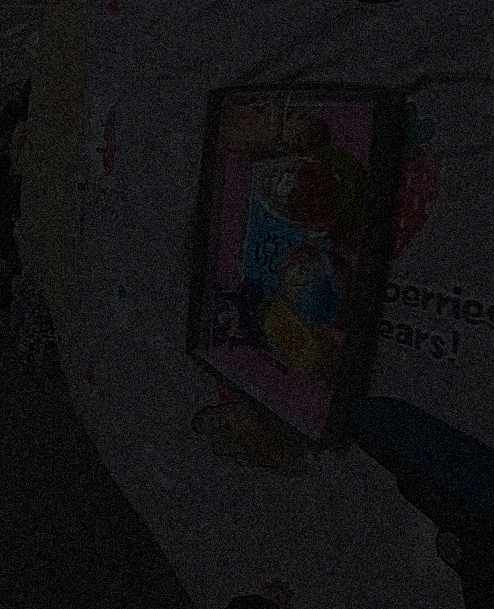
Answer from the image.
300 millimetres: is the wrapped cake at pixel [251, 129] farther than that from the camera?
yep
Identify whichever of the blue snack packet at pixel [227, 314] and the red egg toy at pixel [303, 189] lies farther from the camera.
blue snack packet
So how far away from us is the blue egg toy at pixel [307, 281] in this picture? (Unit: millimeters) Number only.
366
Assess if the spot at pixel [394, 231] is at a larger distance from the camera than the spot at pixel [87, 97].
nope
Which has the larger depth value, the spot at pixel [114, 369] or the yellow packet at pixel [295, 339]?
spot at pixel [114, 369]
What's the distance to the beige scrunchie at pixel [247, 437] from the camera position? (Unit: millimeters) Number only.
454
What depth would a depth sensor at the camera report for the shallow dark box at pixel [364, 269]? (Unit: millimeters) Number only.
353
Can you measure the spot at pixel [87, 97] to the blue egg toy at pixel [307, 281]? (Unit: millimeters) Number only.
719
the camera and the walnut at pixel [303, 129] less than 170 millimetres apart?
nope
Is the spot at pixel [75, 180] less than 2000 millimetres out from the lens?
yep
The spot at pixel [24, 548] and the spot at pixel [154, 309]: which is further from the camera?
spot at pixel [24, 548]
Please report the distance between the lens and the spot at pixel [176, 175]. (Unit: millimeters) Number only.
586
